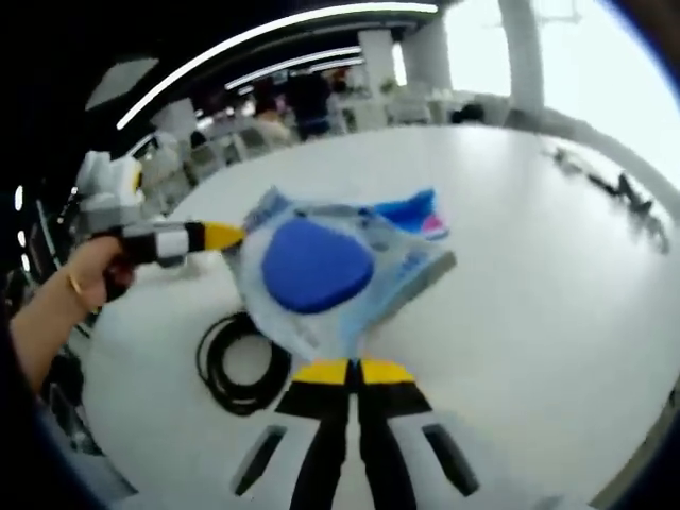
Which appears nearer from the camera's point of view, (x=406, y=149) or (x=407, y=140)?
(x=406, y=149)

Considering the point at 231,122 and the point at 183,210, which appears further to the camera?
the point at 231,122

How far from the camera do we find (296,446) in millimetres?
47

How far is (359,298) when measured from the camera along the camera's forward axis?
145 mm

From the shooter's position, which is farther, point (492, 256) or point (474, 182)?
point (474, 182)

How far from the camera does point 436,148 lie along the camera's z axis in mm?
577

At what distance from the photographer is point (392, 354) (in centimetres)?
18.8

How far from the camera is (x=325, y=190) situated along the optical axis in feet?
1.498

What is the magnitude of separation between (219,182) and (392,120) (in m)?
2.608

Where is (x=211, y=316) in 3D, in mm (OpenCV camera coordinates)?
(-183, 76, 255)

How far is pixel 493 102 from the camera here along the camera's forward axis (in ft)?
5.113

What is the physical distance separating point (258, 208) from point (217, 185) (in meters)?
0.692

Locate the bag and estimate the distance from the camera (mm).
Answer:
(308, 266), 168 mm

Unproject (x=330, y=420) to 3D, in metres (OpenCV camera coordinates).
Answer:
(-0.006, 0.055, 0.062)

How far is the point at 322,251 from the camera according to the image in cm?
17.3

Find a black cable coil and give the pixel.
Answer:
(238, 361)

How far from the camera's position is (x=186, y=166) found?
2363 millimetres

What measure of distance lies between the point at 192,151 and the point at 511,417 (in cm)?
326.3

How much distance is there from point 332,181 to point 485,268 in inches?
14.74
